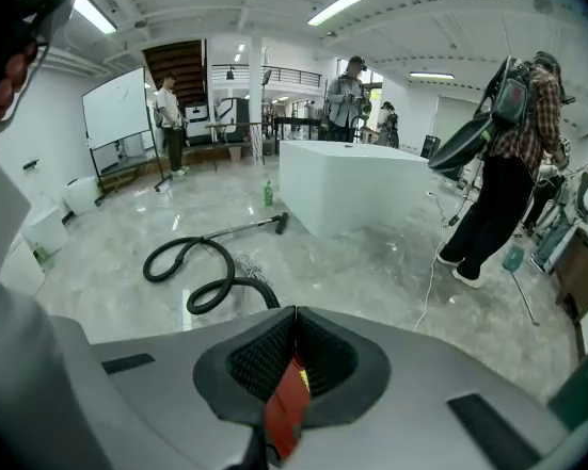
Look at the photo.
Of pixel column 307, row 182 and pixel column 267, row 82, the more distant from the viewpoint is pixel column 267, row 82.
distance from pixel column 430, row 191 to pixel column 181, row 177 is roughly 4.22 m
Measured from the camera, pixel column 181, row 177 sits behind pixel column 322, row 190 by 1.32 m.
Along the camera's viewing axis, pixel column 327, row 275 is 0.91 m out.
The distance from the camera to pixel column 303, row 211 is 1.24 m.
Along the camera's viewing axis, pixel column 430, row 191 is 2.21 m out.
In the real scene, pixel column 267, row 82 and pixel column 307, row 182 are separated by 3.69 m, point to point.
